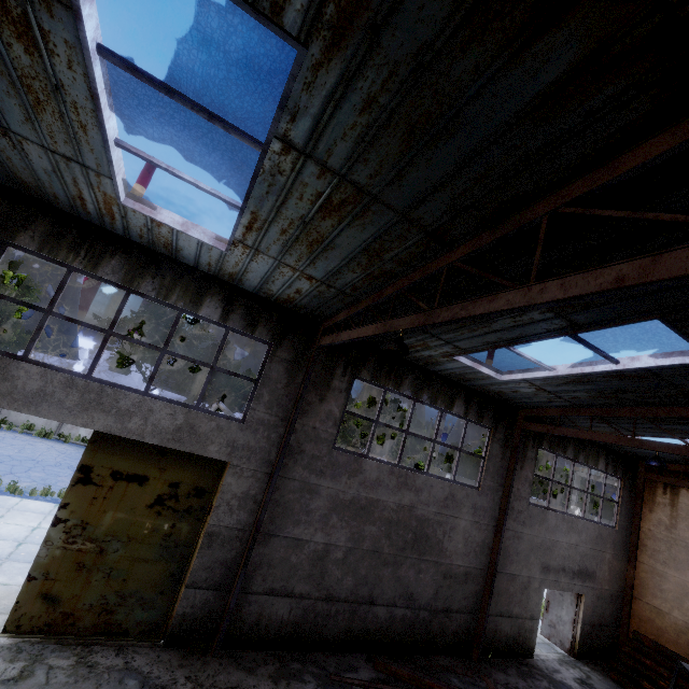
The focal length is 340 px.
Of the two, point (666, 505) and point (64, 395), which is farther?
point (666, 505)

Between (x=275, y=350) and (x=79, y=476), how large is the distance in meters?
4.77

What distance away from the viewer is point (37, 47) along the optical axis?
3719 millimetres

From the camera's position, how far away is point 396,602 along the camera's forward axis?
9.68 metres

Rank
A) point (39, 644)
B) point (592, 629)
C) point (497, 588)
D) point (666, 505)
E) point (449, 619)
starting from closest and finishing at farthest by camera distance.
point (39, 644)
point (449, 619)
point (497, 588)
point (592, 629)
point (666, 505)

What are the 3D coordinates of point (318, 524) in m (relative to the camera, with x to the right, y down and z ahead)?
(-0.68, 4.65, 8.88)

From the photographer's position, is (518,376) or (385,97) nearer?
(385,97)

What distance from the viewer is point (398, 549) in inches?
387

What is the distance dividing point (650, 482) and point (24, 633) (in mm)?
20959

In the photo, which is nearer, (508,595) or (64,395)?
(64,395)

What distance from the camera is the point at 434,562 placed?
10.3 m

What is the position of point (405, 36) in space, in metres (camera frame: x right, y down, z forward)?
(0.49, -2.48, 2.77)

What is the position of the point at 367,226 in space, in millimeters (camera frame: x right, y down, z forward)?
(342, -1743, 5094)

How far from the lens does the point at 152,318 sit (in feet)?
80.1

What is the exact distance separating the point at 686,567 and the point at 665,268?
685 inches

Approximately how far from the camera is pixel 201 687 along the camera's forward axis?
21.8 ft

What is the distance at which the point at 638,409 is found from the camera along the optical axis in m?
9.19

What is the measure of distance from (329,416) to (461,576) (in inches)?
268

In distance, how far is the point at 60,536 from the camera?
685 cm

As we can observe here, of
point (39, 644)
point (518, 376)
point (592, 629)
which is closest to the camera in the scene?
point (39, 644)

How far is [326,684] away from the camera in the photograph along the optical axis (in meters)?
7.71

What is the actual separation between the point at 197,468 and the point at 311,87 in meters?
7.73

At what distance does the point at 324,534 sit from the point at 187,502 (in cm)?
350
